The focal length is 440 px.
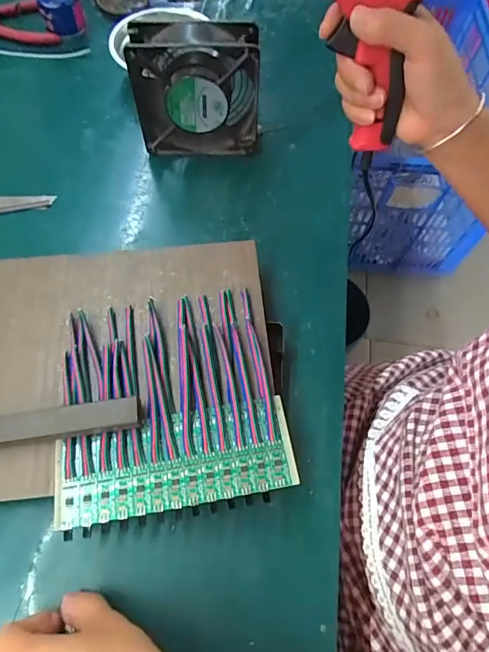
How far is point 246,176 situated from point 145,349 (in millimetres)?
234

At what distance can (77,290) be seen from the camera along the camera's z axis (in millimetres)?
377

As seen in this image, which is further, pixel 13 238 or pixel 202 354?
pixel 13 238

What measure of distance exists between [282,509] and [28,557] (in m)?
0.18

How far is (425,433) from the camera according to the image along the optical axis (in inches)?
14.76

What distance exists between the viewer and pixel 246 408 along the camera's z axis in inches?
13.06

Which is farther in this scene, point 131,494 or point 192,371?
point 192,371

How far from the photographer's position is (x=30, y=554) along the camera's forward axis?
31.6cm

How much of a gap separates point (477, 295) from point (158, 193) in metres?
0.98

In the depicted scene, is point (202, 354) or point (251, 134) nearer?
point (202, 354)

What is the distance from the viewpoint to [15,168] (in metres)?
0.49

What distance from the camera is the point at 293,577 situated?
0.31 metres

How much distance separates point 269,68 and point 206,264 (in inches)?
13.22

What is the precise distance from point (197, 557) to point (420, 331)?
106.1 centimetres

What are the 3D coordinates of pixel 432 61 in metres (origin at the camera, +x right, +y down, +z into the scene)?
(0.129, -0.182, 0.306)

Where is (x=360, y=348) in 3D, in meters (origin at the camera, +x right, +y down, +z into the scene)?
(0.301, 0.059, 1.157)

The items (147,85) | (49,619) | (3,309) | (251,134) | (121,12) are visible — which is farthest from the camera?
(121,12)

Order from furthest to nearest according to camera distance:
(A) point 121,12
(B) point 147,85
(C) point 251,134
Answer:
(A) point 121,12 > (C) point 251,134 > (B) point 147,85

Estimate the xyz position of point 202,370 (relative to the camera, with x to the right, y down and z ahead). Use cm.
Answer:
(-3.3, 3.5, 34.7)

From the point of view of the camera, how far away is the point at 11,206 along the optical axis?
45.0cm

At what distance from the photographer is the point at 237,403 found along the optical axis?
33.4 centimetres

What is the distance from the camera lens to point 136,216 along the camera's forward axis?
1.484 feet

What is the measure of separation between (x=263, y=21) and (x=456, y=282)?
84.8 cm
